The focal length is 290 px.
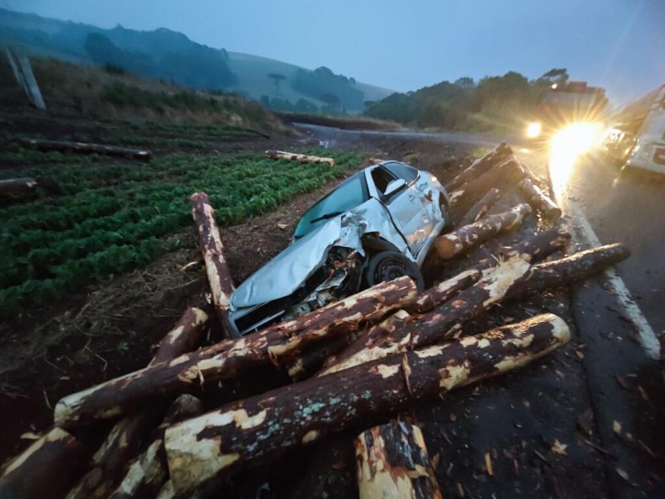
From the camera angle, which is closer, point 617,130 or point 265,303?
point 265,303

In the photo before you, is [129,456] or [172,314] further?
[172,314]

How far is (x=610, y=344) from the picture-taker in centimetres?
276

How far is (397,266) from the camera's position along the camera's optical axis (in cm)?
353

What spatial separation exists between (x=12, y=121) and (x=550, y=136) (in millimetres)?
25800

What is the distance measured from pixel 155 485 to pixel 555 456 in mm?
2645

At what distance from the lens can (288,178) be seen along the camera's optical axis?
941 cm

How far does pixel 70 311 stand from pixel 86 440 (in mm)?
1923

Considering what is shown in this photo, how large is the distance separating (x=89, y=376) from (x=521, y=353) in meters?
4.05

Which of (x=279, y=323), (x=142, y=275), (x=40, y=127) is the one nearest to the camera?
(x=279, y=323)

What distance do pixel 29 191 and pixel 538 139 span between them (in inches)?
831

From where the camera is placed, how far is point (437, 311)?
268 centimetres

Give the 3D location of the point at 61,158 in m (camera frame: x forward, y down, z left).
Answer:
(9.42, -3.02, 8.96)

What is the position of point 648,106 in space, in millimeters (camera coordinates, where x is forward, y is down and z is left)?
(7277, -3640, -8067)

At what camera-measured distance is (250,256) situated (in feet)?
16.2

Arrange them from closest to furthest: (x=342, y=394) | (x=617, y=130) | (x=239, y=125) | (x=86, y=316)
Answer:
(x=342, y=394), (x=86, y=316), (x=617, y=130), (x=239, y=125)

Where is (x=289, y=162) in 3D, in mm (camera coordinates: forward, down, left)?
(12758, -3910, 1933)

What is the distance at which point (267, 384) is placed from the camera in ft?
8.87

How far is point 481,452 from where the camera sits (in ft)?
6.57

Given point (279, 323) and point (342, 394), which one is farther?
point (279, 323)

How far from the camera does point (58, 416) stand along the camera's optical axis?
2.04 metres

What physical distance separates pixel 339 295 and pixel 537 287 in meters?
2.32

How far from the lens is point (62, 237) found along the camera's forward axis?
178 inches
